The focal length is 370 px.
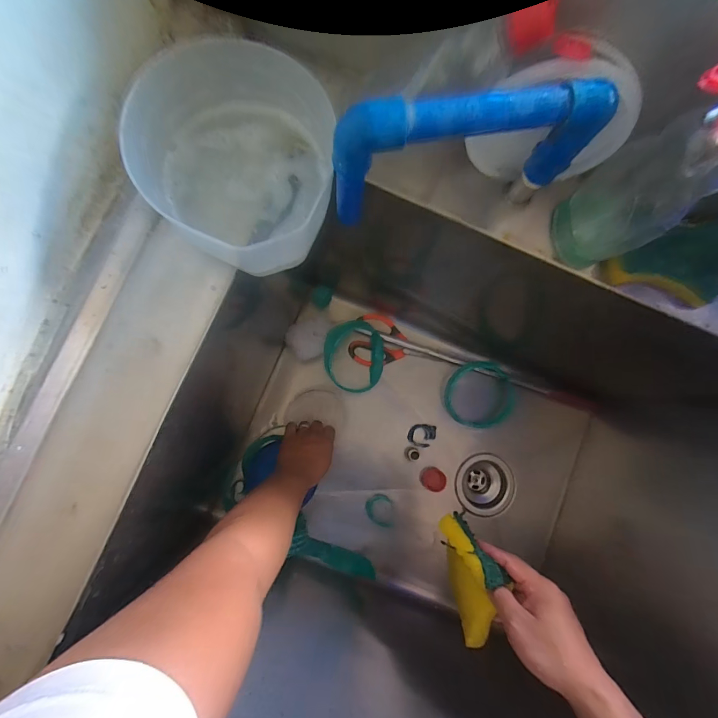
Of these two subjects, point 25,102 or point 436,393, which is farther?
point 436,393

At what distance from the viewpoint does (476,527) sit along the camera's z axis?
677 mm

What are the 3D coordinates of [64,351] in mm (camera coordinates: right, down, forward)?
(-224, -6, 279)

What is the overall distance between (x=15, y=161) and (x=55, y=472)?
21.8 cm

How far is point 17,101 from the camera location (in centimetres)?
21.5

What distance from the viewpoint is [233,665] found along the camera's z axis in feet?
0.78

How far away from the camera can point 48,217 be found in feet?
0.83

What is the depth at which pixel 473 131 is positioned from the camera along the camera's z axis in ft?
0.71

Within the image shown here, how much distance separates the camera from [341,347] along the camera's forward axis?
685 mm

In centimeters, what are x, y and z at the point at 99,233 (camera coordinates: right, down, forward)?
(-20.5, -9.9, 28.9)

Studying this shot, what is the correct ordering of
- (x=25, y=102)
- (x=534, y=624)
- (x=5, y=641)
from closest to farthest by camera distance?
(x=25, y=102) < (x=5, y=641) < (x=534, y=624)

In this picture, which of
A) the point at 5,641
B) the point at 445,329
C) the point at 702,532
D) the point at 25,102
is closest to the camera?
the point at 25,102

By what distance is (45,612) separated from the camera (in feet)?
0.87

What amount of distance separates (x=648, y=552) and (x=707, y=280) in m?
0.46

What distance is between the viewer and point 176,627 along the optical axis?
218 millimetres

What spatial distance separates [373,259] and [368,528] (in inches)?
21.73

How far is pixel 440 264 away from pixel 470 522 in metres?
0.48

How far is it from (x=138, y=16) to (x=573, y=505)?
861 millimetres

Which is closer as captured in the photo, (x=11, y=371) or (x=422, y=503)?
(x=11, y=371)

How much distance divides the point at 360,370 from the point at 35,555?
0.51m

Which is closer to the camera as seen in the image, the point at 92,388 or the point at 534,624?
the point at 92,388

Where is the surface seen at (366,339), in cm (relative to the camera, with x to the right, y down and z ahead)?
(1.5, -3.6, 69.3)

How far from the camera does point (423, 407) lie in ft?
2.29
